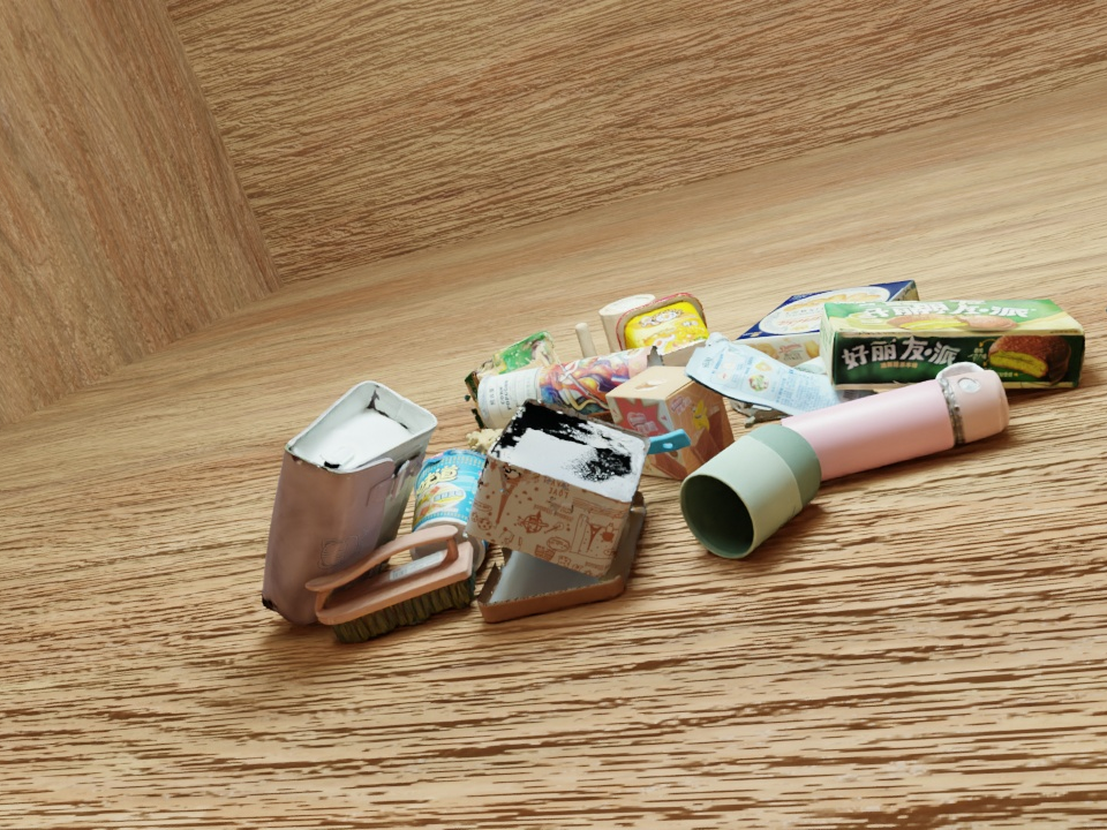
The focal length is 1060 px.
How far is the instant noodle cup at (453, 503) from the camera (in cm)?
103.2
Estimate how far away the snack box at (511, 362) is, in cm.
137.3
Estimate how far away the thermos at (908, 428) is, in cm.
97.0
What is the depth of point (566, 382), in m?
1.194
